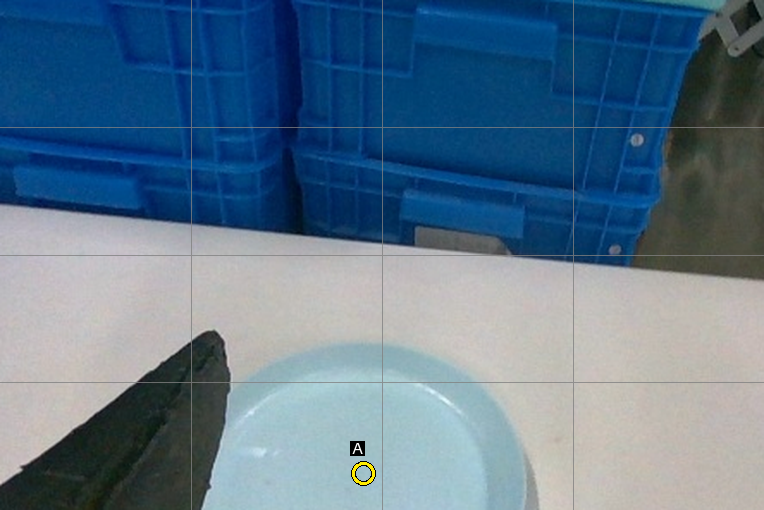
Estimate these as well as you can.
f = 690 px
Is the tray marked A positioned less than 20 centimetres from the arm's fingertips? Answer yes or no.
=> No
